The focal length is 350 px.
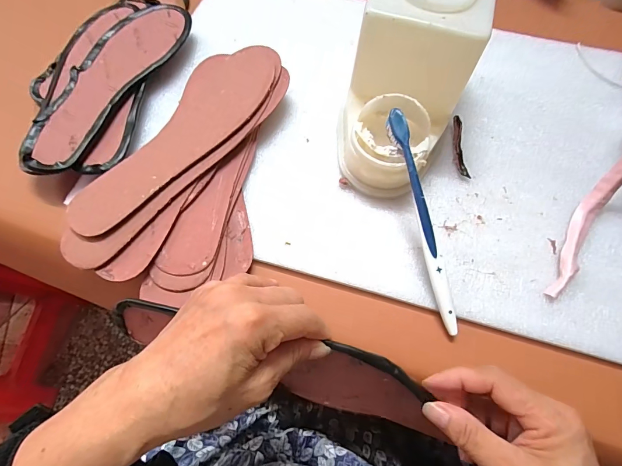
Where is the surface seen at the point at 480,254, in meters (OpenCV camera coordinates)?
(0.146, 0.019, 0.303)

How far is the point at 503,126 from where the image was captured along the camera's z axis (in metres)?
0.363

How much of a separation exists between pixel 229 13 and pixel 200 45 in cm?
6.6

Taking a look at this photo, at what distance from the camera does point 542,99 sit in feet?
1.251

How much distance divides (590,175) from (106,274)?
17.41 inches

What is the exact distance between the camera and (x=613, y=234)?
313 millimetres

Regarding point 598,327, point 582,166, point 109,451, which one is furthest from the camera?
point 582,166

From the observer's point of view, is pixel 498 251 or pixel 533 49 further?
pixel 533 49

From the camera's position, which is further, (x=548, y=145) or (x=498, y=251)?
(x=548, y=145)

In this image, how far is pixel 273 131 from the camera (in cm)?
34.9

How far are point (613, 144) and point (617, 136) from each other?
1.3 centimetres

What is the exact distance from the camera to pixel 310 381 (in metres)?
0.257

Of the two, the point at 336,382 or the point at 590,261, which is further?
the point at 590,261

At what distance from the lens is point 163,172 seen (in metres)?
0.300

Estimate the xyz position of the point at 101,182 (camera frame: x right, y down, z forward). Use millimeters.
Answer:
(-178, -43, 297)

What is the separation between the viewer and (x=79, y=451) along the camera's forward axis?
162mm

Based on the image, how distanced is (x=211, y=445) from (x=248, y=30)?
0.452 m

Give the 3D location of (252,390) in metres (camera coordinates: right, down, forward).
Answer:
(-0.031, 0.083, 0.184)

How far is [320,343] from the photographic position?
8.87 inches

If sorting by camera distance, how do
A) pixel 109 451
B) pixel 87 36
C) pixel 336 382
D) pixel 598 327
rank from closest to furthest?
1. pixel 109 451
2. pixel 336 382
3. pixel 598 327
4. pixel 87 36

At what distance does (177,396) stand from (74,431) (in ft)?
0.170

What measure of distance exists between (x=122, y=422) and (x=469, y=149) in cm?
35.2

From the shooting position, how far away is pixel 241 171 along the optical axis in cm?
31.9
